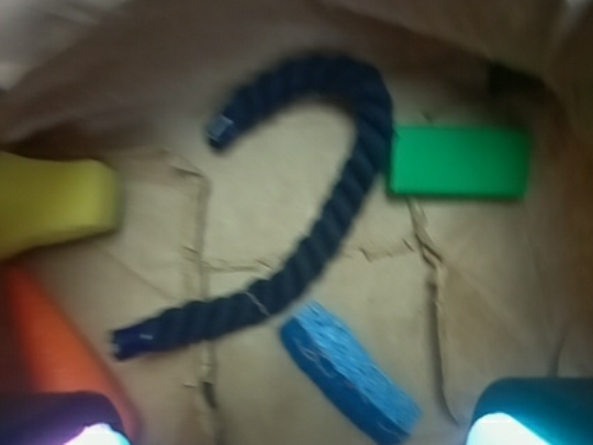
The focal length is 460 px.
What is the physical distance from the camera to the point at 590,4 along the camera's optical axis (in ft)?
0.400

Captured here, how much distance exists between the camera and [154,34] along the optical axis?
0.181 meters

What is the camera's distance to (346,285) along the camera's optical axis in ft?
0.693

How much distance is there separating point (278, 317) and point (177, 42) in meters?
0.123

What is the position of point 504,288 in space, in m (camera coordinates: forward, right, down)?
(0.213, 0.097, 0.030)

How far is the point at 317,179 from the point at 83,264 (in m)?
0.113

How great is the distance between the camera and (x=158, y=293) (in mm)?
202

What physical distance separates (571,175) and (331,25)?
0.124m

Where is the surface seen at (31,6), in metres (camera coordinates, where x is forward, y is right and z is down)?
(0.118, -0.069, -0.057)

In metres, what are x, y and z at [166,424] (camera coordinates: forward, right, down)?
(0.190, -0.056, 0.087)

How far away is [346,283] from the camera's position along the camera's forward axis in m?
0.211

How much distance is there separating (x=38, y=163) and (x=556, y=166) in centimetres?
22.2

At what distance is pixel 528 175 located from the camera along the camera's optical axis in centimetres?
20.4

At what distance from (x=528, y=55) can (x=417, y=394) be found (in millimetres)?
144

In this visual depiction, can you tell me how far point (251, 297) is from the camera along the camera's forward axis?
7.57 inches

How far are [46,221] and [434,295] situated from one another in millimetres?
170

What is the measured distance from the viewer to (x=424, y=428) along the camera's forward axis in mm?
199

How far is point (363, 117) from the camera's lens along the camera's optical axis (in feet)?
0.649
